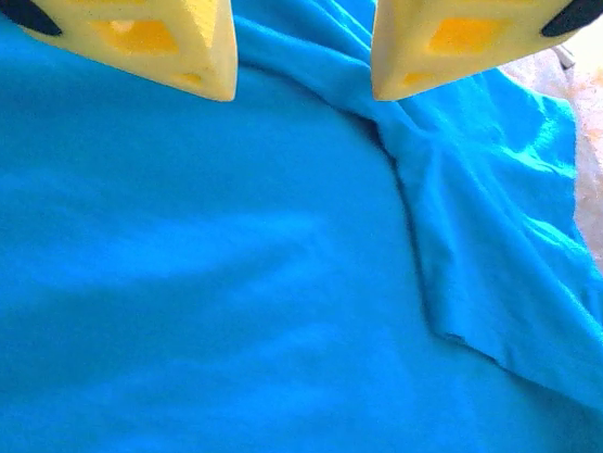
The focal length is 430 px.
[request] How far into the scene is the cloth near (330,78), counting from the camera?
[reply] 17.5cm.
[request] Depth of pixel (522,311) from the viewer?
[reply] 20.1cm.
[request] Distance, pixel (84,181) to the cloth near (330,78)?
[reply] 10.7cm.
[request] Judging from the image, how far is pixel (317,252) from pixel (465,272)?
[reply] 8.0cm.
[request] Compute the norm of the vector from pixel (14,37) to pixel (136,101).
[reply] 3.1cm.
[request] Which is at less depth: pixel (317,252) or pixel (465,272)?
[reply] Pixel (317,252).
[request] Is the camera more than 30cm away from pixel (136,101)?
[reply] No.
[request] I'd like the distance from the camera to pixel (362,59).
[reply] 18.2cm.
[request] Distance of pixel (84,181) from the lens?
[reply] 10.8cm.
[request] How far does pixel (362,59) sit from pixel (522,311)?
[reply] 13.9cm.
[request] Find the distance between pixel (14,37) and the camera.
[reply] 10.8cm.
